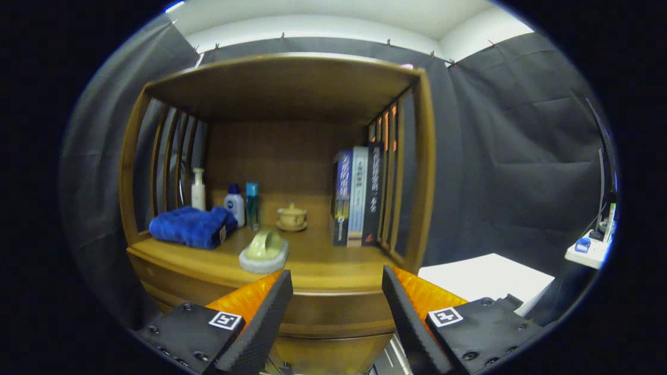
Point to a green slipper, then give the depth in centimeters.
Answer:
(264, 251), 29.0 centimeters

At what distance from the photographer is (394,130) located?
0.39 meters

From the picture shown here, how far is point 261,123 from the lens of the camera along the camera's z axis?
1.902 feet

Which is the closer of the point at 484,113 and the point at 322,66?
the point at 322,66

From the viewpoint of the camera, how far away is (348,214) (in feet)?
1.42

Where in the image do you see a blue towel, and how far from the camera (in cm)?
(190, 225), 30.8 cm

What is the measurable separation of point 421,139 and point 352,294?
274mm

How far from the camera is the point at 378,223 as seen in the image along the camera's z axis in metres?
0.43

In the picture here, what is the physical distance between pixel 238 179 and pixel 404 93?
56.0 centimetres

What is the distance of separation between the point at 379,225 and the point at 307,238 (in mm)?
190

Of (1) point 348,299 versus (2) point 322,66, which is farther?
(2) point 322,66

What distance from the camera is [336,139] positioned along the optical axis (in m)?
0.61

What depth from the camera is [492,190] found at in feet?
2.67

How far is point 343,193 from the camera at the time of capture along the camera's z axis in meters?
0.43

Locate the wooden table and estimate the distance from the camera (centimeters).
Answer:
(321, 269), 30.6 centimeters

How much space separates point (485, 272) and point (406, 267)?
0.49 meters

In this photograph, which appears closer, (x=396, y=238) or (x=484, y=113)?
(x=396, y=238)

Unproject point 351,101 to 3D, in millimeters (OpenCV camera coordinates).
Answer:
(42, -236, 414)

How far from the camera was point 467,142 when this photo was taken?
0.94 meters

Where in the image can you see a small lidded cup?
[292,216]

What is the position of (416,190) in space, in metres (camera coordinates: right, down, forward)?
(0.117, 0.005, 0.251)
